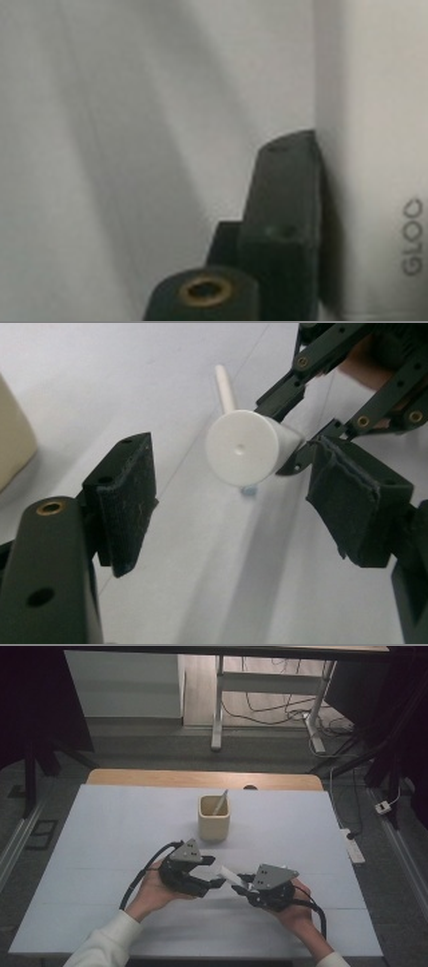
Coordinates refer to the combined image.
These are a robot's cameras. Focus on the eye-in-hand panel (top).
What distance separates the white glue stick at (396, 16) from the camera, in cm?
~7.5 cm

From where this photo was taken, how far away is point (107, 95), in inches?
~7.5 in

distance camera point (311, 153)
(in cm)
~8.5 cm

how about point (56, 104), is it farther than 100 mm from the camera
yes

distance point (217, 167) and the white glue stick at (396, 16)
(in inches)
~4.2 in

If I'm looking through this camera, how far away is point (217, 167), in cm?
~18.0 cm

